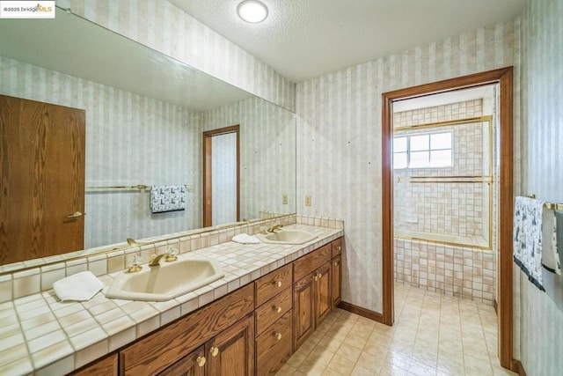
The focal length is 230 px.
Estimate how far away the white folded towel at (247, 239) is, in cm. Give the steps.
Edge pixels: (231, 240), (260, 240)
True size ≈ 22.7 cm
Size in pixels = 260 - 231 = 29 px
Depth = focal length · true size / size in pixels = 230 · 22.7 / 29 = 180.0 cm
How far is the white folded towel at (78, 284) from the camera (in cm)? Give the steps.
Edge pixels: (56, 296), (101, 280)
True size ≈ 19.7 cm
Size in pixels = √((101 - 56)² + (296 - 280)²) = 48 px
Depth = focal length · true size / size in pixels = 230 · 19.7 / 48 = 94.4 cm
